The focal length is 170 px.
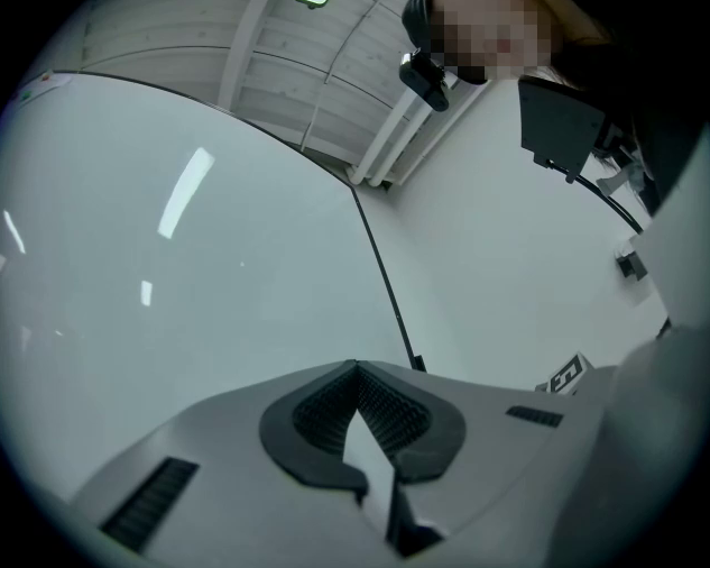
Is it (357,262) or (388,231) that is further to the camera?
(388,231)

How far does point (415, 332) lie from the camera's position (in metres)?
0.857

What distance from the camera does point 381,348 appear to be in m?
0.282

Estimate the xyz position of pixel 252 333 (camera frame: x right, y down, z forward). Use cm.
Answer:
(-11.0, 5.4, 16.3)

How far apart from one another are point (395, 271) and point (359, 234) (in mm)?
663

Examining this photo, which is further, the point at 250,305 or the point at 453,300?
the point at 453,300

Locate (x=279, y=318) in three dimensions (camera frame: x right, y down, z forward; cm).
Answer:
(-9.1, 4.2, 19.2)

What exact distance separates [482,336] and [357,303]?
1.071 metres

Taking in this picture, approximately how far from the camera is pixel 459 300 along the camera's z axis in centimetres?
107.5

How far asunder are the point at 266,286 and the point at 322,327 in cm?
9.2

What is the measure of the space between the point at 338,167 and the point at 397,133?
676 millimetres

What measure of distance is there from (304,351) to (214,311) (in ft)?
0.363

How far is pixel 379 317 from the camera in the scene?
1.044ft

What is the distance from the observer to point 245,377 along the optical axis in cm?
13.7

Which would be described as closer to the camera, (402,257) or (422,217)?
(402,257)

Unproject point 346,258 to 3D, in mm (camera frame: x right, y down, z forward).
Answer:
(-18, -51, 336)

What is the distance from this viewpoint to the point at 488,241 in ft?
3.017

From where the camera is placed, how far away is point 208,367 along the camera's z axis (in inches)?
4.61

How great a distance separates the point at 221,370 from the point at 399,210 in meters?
1.748

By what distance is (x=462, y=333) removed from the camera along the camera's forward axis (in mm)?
1028

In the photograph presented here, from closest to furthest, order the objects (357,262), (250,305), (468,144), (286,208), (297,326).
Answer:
(250,305), (297,326), (286,208), (357,262), (468,144)

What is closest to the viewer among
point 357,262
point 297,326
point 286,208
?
point 297,326

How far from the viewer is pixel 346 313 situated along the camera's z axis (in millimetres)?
269
